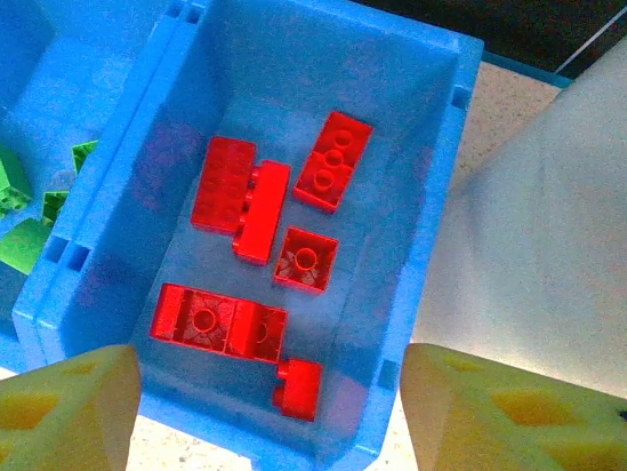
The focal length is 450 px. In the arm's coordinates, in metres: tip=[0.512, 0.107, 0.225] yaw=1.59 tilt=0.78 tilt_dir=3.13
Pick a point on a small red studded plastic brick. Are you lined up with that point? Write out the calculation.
Small red studded plastic brick: at (296, 397)
Going straight down, the gripper lands at: (260, 355)
Error right in the image ≈ 0.021 m
Error up in the image ≈ -0.023 m
Image right, in the arm's axes = (cos(yaw), sin(yaw)) = (cos(1.59), sin(1.59)) = (-0.019, 1.000)
Image up, in the arm's axes = (-sin(yaw), cos(yaw)) = (-1.000, -0.019)
Move = error right * image right + error up * image up = 0.021 * (-0.019, 1.000) + (-0.023) * (-1.000, -0.019) = (0.023, 0.021) m
Target = tip + move = (0.512, 0.107) + (0.023, 0.021) = (0.535, 0.128) m
Length of the move = sqrt(0.023^2 + 0.021^2) = 0.031 m
Lined up (within 0.02 m)? 0.031 >= 0.02, so no
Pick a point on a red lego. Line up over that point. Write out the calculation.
Red lego: at (342, 142)
Going straight down, the gripper lands at: (260, 355)
Error right in the image ≈ 0.057 m
Error up in the image ≈ 0.138 m
Image right, in the arm's axes = (cos(yaw), sin(yaw)) = (cos(1.59), sin(1.59)) = (-0.019, 1.000)
Image up, in the arm's axes = (-sin(yaw), cos(yaw)) = (-1.000, -0.019)
Move = error right * image right + error up * image up = 0.057 * (-0.019, 1.000) + 0.138 * (-1.000, -0.019) = (-0.139, 0.054) m
Target = tip + move = (0.512, 0.107) + (-0.139, 0.054) = (0.373, 0.161) m
Length of the move = sqrt((-0.139)^2 + 0.054^2) = 0.149 m
Lined up already (within 0.02 m)? 0.149 >= 0.02, so no
